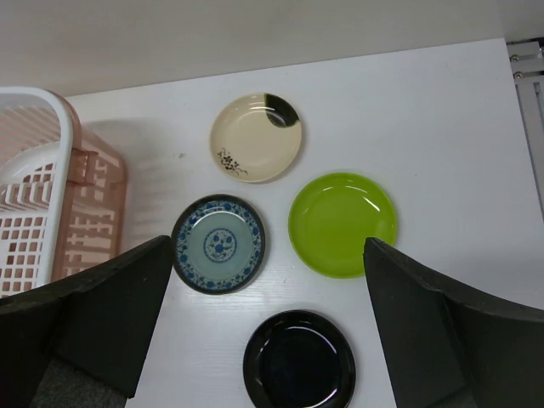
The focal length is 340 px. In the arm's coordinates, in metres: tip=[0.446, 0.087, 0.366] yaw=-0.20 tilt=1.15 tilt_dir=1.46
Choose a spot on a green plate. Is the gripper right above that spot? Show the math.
Green plate: pixel (342, 208)
Going straight down, the gripper lands at: (325, 278)
Error right in the image: about 0.029 m
Error up in the image: about 0.099 m
Image right, in the arm's axes = (cos(yaw), sin(yaw)) = (cos(-0.20), sin(-0.20)) = (0.980, -0.199)
Image up, in the arm's axes = (-sin(yaw), cos(yaw)) = (0.199, 0.980)
Move = error right * image right + error up * image up = 0.029 * (0.980, -0.199) + 0.099 * (0.199, 0.980) = (0.048, 0.091) m
Goal = tip + move = (0.446, 0.087) + (0.048, 0.091) = (0.494, 0.178) m
Length of the move = sqrt(0.048^2 + 0.091^2) = 0.103 m
Lined up (within 0.02 m)? 0.103 >= 0.02, so no
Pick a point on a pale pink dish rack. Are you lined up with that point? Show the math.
Pale pink dish rack: pixel (63, 178)
Going straight down, the gripper lands at: (325, 278)
Error right in the image: about -0.296 m
Error up in the image: about 0.112 m
Image right, in the arm's axes = (cos(yaw), sin(yaw)) = (cos(-0.20), sin(-0.20)) = (0.980, -0.199)
Image up, in the arm's axes = (-sin(yaw), cos(yaw)) = (0.199, 0.980)
Move = error right * image right + error up * image up = -0.296 * (0.980, -0.199) + 0.112 * (0.199, 0.980) = (-0.268, 0.169) m
Goal = tip + move = (0.446, 0.087) + (-0.268, 0.169) = (0.178, 0.256) m
Length of the move = sqrt((-0.268)^2 + 0.169^2) = 0.317 m
Lined up (within 0.02 m)? 0.317 >= 0.02, so no
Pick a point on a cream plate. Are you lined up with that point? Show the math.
Cream plate: pixel (256, 136)
Going straight down, the gripper lands at: (325, 278)
Error right in the image: about -0.103 m
Error up in the image: about 0.225 m
Image right, in the arm's axes = (cos(yaw), sin(yaw)) = (cos(-0.20), sin(-0.20)) = (0.980, -0.199)
Image up, in the arm's axes = (-sin(yaw), cos(yaw)) = (0.199, 0.980)
Move = error right * image right + error up * image up = -0.103 * (0.980, -0.199) + 0.225 * (0.199, 0.980) = (-0.056, 0.241) m
Goal = tip + move = (0.446, 0.087) + (-0.056, 0.241) = (0.390, 0.328) m
Length of the move = sqrt((-0.056)^2 + 0.241^2) = 0.247 m
Lined up (within 0.02 m)? 0.247 >= 0.02, so no
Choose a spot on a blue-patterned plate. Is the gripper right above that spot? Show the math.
Blue-patterned plate: pixel (218, 234)
Going straight down, the gripper lands at: (325, 278)
Error right in the image: about -0.162 m
Error up in the image: about 0.068 m
Image right, in the arm's axes = (cos(yaw), sin(yaw)) = (cos(-0.20), sin(-0.20)) = (0.980, -0.199)
Image up, in the arm's axes = (-sin(yaw), cos(yaw)) = (0.199, 0.980)
Move = error right * image right + error up * image up = -0.162 * (0.980, -0.199) + 0.068 * (0.199, 0.980) = (-0.145, 0.099) m
Goal = tip + move = (0.446, 0.087) + (-0.145, 0.099) = (0.301, 0.186) m
Length of the move = sqrt((-0.145)^2 + 0.099^2) = 0.176 m
Lined up (within 0.02 m)? 0.176 >= 0.02, so no
